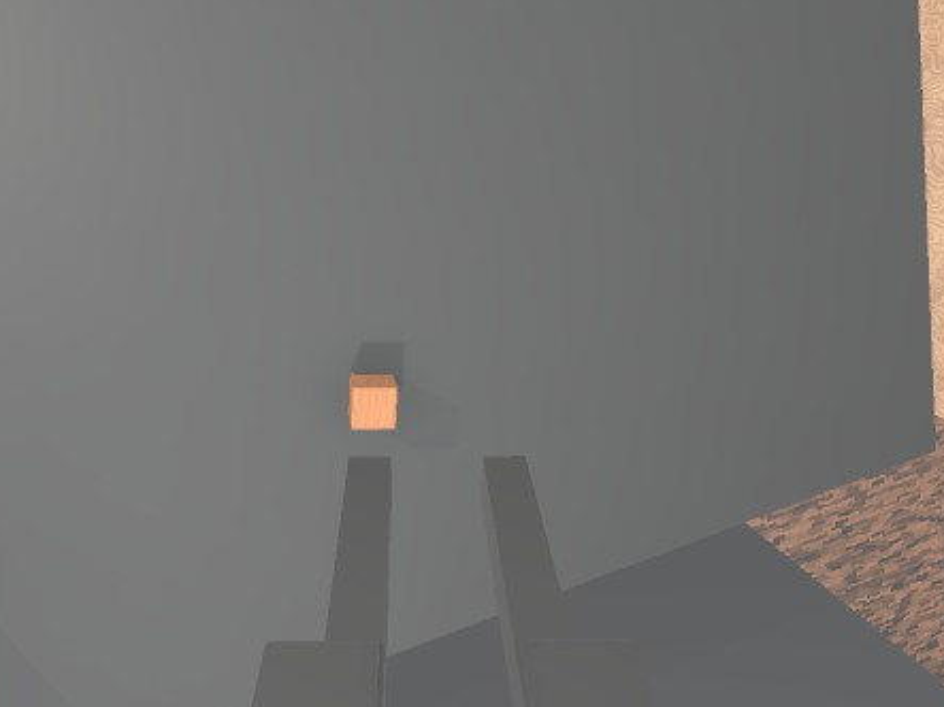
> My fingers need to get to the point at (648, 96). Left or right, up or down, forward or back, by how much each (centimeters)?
right 15.6 cm / up 6.3 cm / forward 31.6 cm
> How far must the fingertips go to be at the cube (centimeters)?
about 24.9 cm
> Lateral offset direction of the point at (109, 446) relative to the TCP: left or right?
left
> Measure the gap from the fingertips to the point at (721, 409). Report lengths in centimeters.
about 40.6 cm
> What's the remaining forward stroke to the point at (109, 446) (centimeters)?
about 21.3 cm
